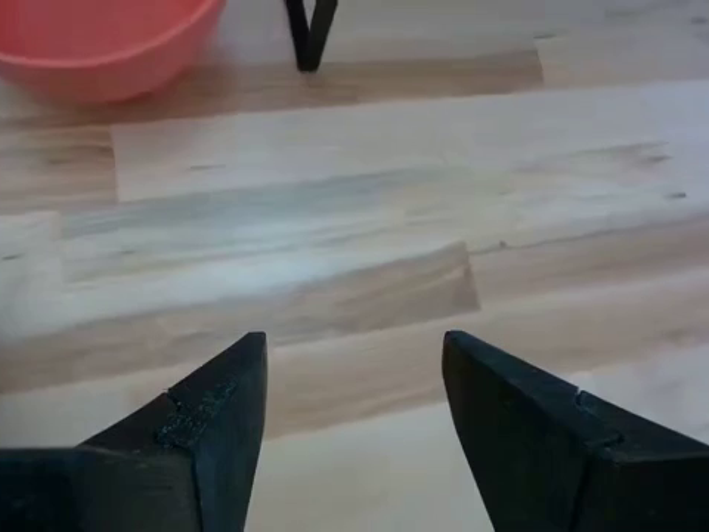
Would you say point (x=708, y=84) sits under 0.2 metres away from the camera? No
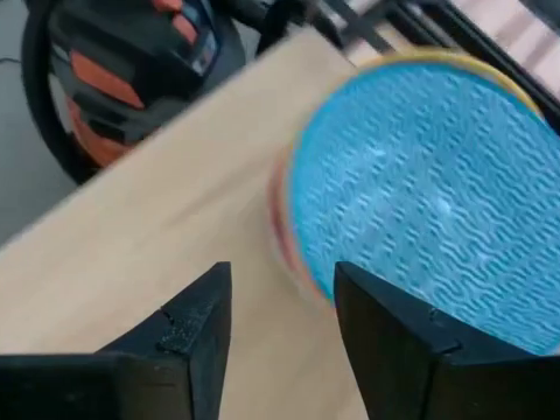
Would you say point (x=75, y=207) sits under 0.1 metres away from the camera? No
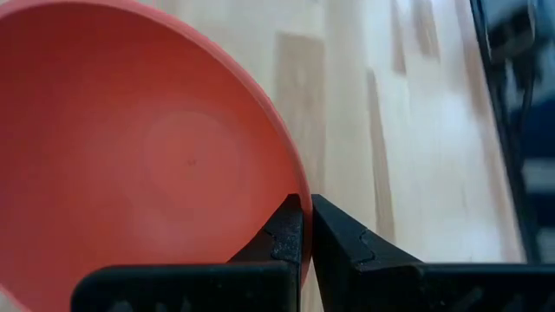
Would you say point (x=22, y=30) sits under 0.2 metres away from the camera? Yes
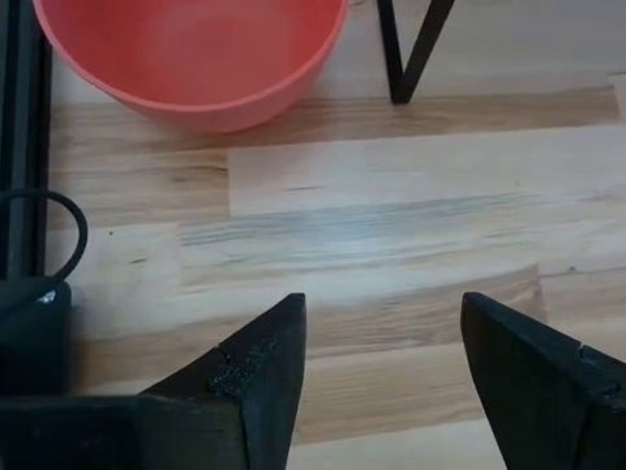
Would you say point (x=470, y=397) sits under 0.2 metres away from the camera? No
